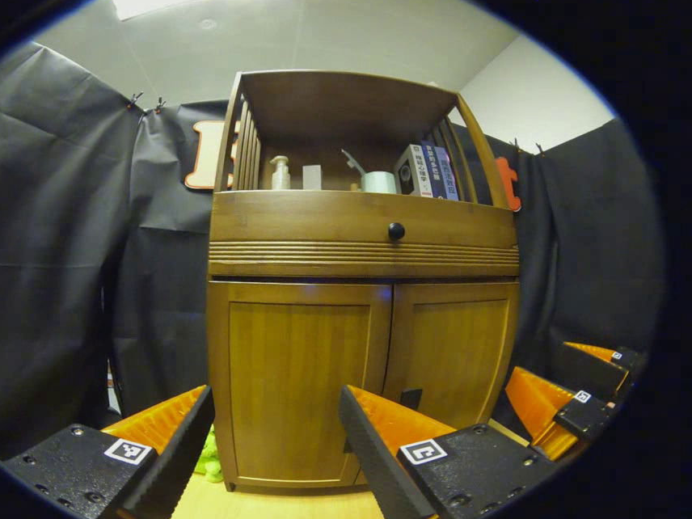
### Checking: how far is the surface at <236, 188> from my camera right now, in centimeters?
47.4 cm

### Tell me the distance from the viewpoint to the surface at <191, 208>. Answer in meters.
0.673 m

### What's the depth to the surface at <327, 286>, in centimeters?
34.5 cm

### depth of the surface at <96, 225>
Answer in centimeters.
40.7 cm

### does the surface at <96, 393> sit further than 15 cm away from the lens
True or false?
true

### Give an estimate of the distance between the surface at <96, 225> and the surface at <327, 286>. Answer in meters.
0.591 m

